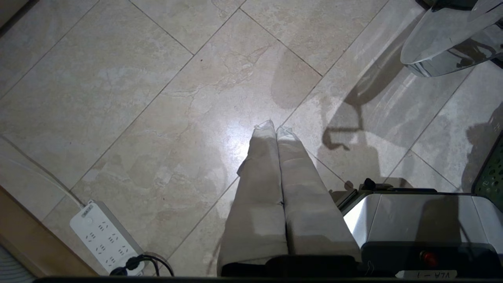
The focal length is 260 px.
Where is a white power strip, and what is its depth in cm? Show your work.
Pixel: (104, 237)
Opposite edges: (82, 209), (126, 262)
Apparent span = √((126 - 82)² + (262 - 209)²) = 69 px
Actual span ≈ 19.1 cm
Distance = focal length · actual span / apparent span = 260 · 19.1 / 69 = 72.0 cm
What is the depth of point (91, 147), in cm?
73.5
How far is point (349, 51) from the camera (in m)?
0.777
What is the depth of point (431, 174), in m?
0.748
